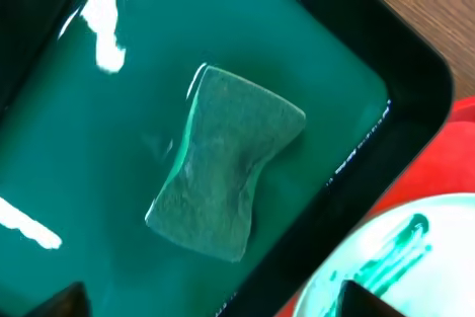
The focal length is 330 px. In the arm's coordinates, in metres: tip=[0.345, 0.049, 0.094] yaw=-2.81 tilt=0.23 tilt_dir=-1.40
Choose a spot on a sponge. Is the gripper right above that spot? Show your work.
Sponge: pixel (225, 161)
Going straight down, the gripper lands at: (208, 215)
Error right in the image ≈ 0.008 m
Error up in the image ≈ 0.028 m
Image right, in the arm's axes = (cos(yaw), sin(yaw)) = (cos(-2.81), sin(-2.81)) = (-0.946, -0.326)
Image up, in the arm's axes = (-sin(yaw), cos(yaw)) = (0.326, -0.946)
Move = error right * image right + error up * image up = 0.008 * (-0.946, -0.326) + 0.028 * (0.326, -0.946) = (0.002, -0.029) m
Target = tip + move = (0.345, 0.049) + (0.002, -0.029) = (0.347, 0.020) m
Length of the move = sqrt(0.002^2 + (-0.029)^2) = 0.029 m
Lined up (within 0.02 m)? 0.029 >= 0.02, so no
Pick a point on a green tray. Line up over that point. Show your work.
Green tray: pixel (43, 132)
Going straight down, the gripper lands at: (208, 215)
Error right in the image ≈ -0.092 m
Error up in the image ≈ 0.040 m
Image right, in the arm's axes = (cos(yaw), sin(yaw)) = (cos(-2.81), sin(-2.81)) = (-0.946, -0.326)
Image up, in the arm's axes = (-sin(yaw), cos(yaw)) = (0.326, -0.946)
Move = error right * image right + error up * image up = -0.092 * (-0.946, -0.326) + 0.040 * (0.326, -0.946) = (0.100, -0.008) m
Target = tip + move = (0.345, 0.049) + (0.100, -0.008) = (0.445, 0.041) m
Length of the move = sqrt(0.100^2 + (-0.008)^2) = 0.100 m
Already lined up (within 0.02 m)? 0.100 >= 0.02, so no
